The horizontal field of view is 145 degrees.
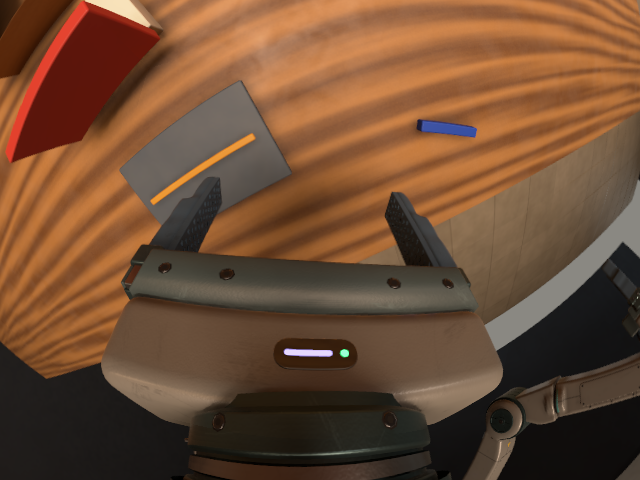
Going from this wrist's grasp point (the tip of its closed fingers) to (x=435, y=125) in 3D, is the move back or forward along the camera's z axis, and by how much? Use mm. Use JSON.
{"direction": "forward", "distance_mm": 99}

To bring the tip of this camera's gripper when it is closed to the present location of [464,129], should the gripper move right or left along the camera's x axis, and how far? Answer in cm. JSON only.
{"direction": "right", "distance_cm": 19.4}

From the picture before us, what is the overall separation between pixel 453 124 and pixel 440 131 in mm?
23

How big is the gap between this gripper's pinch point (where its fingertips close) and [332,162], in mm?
142

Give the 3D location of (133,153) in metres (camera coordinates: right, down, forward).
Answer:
(-0.220, -0.102, 0.231)

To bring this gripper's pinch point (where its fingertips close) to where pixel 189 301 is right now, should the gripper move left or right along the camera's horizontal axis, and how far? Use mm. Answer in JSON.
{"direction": "left", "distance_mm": 26}

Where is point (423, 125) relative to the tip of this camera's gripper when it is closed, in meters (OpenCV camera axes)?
(0.130, -0.105, 0.098)

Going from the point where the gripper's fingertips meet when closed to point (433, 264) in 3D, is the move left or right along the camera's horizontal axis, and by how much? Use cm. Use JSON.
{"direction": "right", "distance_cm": 6.0}

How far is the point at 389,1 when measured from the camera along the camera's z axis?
180mm

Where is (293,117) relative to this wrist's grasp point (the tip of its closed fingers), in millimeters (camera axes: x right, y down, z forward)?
(-19, -102, 88)

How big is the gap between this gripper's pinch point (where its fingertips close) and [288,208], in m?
0.154

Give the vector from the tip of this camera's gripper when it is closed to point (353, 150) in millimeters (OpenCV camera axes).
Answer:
(48, -76, 120)

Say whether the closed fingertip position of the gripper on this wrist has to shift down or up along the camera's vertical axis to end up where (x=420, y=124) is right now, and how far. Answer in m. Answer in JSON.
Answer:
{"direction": "up", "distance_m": 0.108}

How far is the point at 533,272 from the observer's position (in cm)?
225.4

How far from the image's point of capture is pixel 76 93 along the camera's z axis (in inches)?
4.36

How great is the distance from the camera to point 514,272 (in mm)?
2128

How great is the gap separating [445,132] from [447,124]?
0.035 feet

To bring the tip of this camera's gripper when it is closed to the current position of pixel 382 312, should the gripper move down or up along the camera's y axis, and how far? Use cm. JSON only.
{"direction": "down", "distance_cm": 4.9}

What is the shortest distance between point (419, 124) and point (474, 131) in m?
0.085

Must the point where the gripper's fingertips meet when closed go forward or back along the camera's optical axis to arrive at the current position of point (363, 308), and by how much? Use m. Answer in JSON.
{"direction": "back", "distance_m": 0.094}
